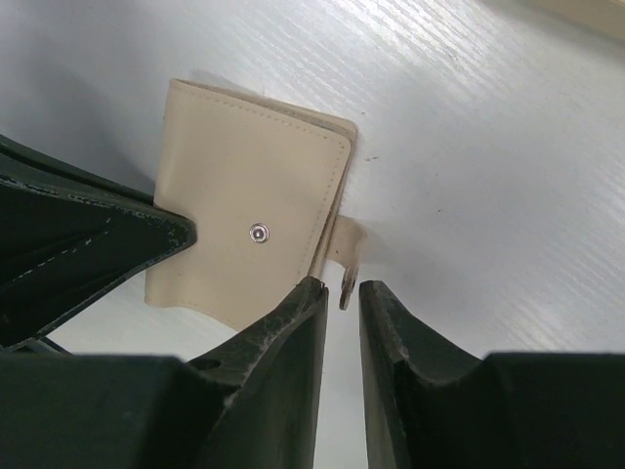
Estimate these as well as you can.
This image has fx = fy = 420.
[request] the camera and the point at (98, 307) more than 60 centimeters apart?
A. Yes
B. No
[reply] B.
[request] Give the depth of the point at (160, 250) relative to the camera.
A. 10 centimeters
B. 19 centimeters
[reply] B.
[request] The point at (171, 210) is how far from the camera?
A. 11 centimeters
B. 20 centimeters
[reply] B.
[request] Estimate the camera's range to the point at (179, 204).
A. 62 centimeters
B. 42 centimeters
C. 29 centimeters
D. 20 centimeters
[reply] D.
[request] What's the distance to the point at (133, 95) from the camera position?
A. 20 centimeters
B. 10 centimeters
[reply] A.
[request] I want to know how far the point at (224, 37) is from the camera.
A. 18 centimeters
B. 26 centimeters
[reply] A.
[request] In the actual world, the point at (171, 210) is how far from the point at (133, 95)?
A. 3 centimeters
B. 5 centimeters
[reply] B.
